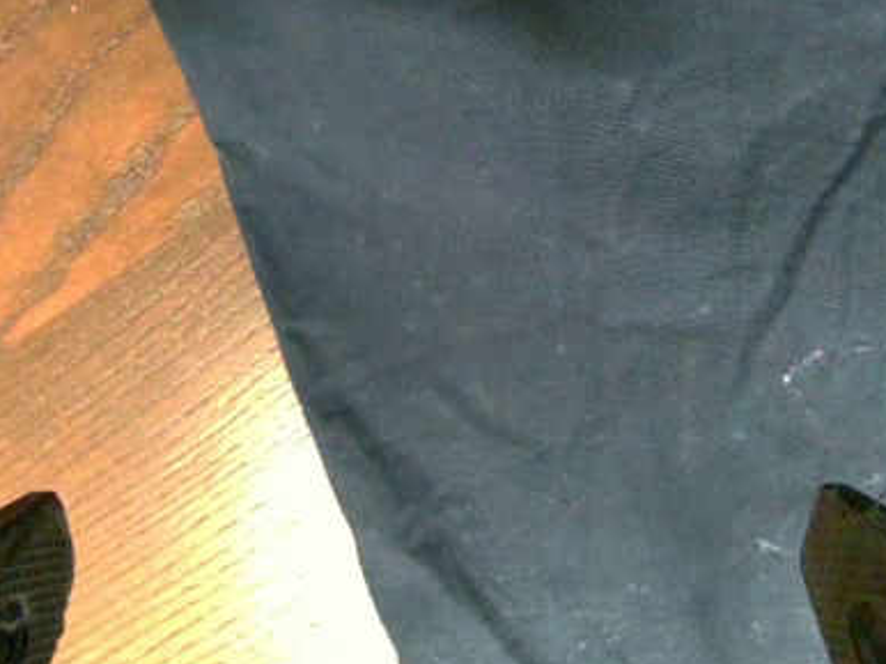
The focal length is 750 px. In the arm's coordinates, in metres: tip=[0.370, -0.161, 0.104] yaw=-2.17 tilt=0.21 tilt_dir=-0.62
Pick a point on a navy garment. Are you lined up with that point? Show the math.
Navy garment: pixel (696, 139)
Going straight down, the gripper lands at: (431, 319)
Error right in the picture ~ 0.060 m
Error up in the picture ~ 0.049 m
Picture right, in the arm's axes = (cos(yaw), sin(yaw)) = (cos(-2.17), sin(-2.17)) = (-0.564, -0.826)
Picture up, in the arm's axes = (-sin(yaw), cos(yaw)) = (0.826, -0.564)
Move = error right * picture right + error up * picture up = 0.060 * (-0.564, -0.826) + 0.049 * (0.826, -0.564) = (0.007, -0.077) m
Target = tip + move = (0.370, -0.161) + (0.007, -0.077) = (0.377, -0.238) m
Length of the move = sqrt(0.007**2 + (-0.077)**2) = 0.077 m
Lined up (within 0.02 m)? 0.077 >= 0.02, so no
